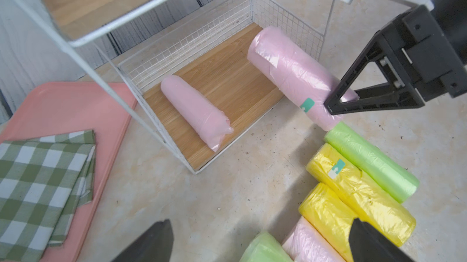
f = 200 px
To help a person at the camera spot the pale pink roll at (208,120), should I tell them it's left or right of the green roll at (393,178)?

left

Suppose a haze effect is added that grows stronger toward the bottom of the picture; which of the pale pink roll at (208,120) or the green roll at (393,178) looks hazier?

the green roll

To slide the pale pink roll at (208,120) away from the green roll at (393,178), which way do I push it, left or right, from the camera's view?

left

Using top-left origin pixel coordinates, which of the pale pink roll at (208,120) or the green roll at (393,178) has the minimum vertical coordinate?

the pale pink roll

